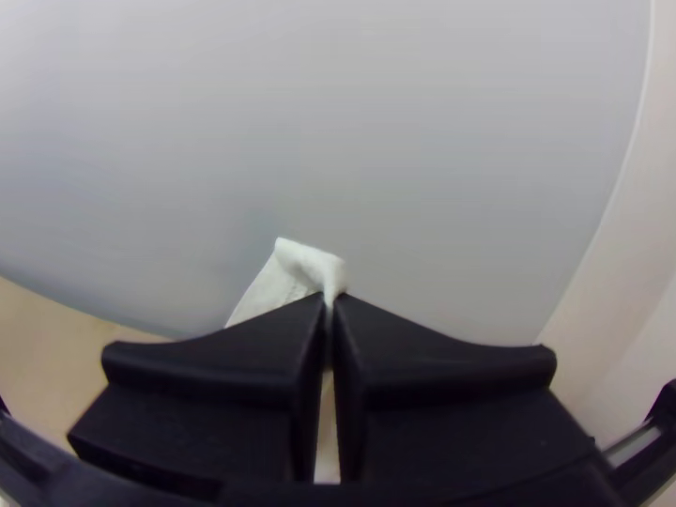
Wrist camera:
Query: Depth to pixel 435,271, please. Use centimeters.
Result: Around 50.2 centimeters.
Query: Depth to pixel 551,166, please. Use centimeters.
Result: Around 43.6 centimeters.
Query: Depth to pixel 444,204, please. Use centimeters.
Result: Around 43.9 centimeters.
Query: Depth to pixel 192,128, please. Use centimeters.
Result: Around 33.3 centimeters.
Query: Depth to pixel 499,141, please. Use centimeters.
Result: Around 40.0 centimeters.
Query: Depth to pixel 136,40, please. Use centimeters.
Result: Around 26.1 centimeters.
